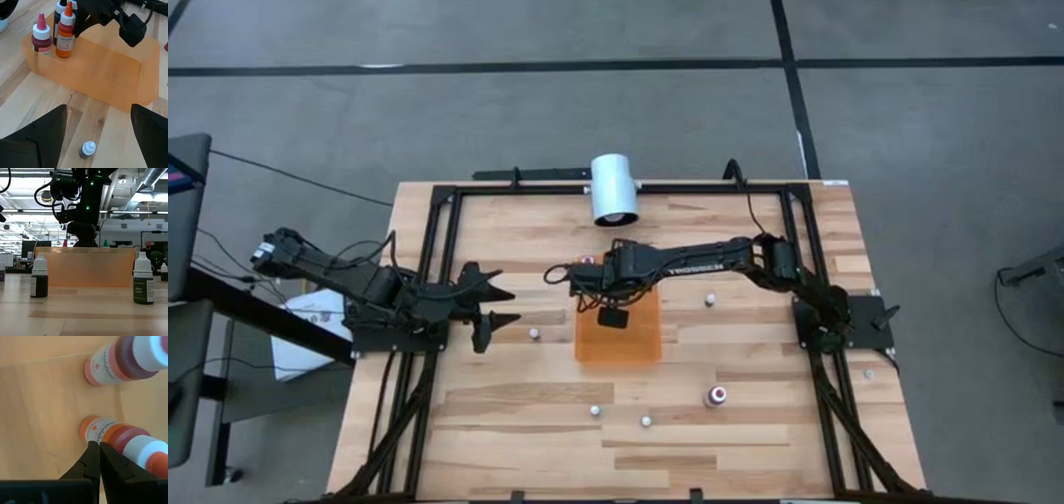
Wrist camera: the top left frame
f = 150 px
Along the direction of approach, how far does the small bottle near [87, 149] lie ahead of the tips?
Approximately 6.9 cm.
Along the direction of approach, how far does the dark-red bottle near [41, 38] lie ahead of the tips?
Approximately 16.2 cm.
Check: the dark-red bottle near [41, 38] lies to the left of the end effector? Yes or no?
yes
